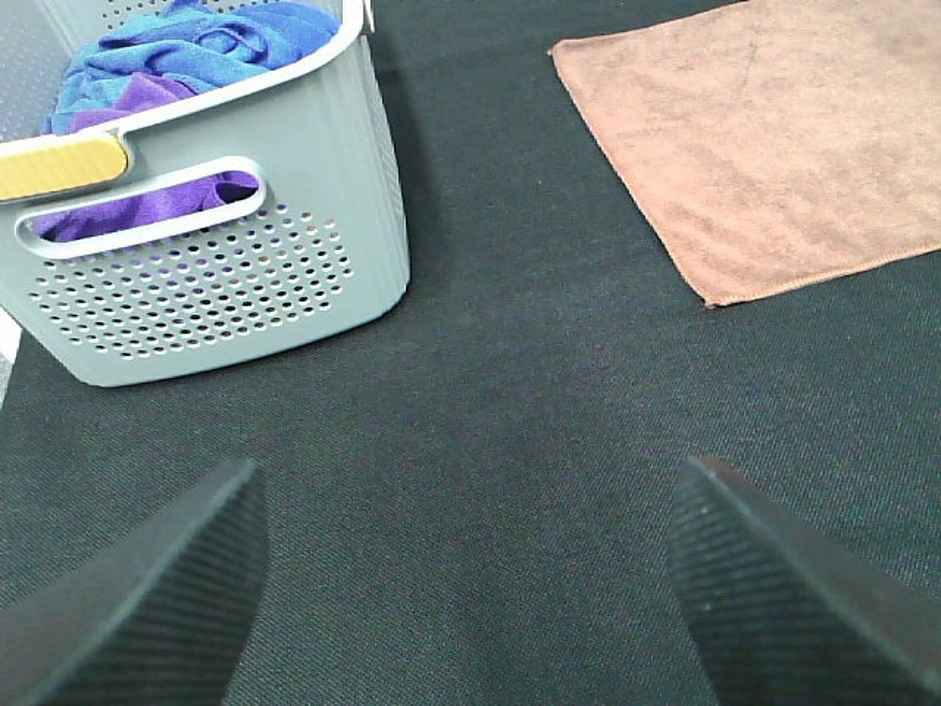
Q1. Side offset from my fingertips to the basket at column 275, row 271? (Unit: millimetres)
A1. 105 mm to the left, approximately.

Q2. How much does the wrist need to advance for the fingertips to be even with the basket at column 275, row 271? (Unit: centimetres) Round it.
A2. Around 30 cm to go.

